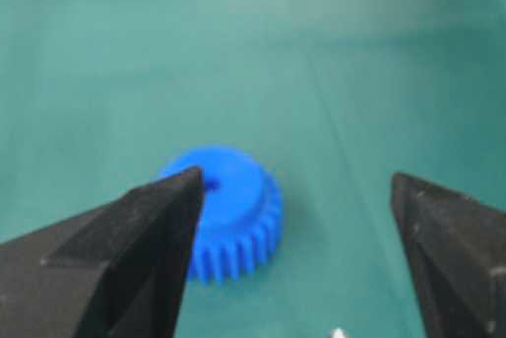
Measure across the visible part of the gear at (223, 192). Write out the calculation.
True size ≈ 7.8 cm
Opposite edges: (211, 147), (245, 274)
Apparent size = √((245 − 211)² + (274 − 147)²) = 131 px
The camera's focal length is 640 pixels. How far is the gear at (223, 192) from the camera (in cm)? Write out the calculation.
Depth = focal length × true size / apparent size = 640 × 7.8 / 131 = 38.1 cm
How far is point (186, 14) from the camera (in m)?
0.561
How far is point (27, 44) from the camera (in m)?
0.526
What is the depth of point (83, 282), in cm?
9.0
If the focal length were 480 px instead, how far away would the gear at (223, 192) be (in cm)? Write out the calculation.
Depth = focal length × true size / apparent size = 480 × 7.8 / 131 = 28.6 cm
